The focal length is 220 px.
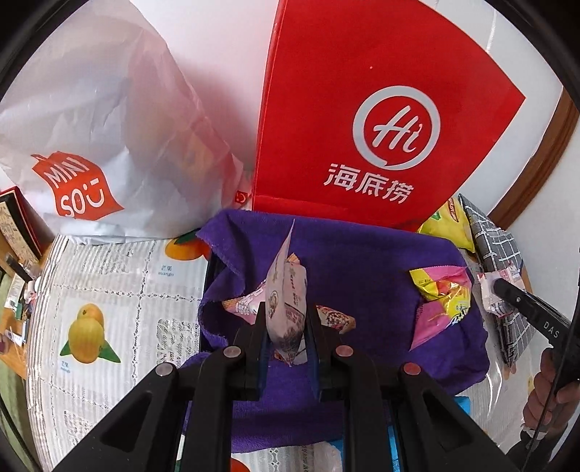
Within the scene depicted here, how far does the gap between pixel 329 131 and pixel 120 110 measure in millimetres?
154

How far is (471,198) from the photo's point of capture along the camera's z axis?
1.283 ft

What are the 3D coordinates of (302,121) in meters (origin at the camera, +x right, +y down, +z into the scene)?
(0.013, -0.101, 0.151)

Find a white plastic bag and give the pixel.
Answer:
[91,127]

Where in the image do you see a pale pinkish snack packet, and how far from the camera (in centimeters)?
[285, 305], 9.6 centimeters

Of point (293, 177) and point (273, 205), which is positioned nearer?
point (293, 177)

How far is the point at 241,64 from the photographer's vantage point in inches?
7.18

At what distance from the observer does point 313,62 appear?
0.11 meters

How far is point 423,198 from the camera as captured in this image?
213 mm

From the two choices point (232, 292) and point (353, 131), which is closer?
point (353, 131)

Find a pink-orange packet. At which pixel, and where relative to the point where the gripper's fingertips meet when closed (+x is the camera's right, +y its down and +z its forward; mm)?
(243, 309), offset (-34, 11, 43)

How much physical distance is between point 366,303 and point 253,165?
9.23 inches

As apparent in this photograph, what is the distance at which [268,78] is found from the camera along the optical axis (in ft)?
0.40

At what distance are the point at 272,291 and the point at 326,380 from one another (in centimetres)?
4.9

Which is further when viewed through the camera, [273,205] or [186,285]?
[273,205]

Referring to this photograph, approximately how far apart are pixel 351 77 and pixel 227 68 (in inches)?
6.27

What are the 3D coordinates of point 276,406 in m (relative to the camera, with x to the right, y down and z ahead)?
(-0.008, 0.130, 0.156)

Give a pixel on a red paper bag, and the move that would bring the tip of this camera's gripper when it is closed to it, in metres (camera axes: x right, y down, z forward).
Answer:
(363, 120), offset (0.061, -0.139, 0.016)

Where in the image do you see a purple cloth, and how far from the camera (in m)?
(363, 276), 0.247 m

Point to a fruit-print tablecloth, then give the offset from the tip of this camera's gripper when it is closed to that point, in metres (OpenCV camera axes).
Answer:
[109, 291], offset (-0.188, 0.006, 0.049)

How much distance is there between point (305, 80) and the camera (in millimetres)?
121

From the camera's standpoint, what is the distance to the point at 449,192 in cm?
20.2

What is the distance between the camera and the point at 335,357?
0.07 metres
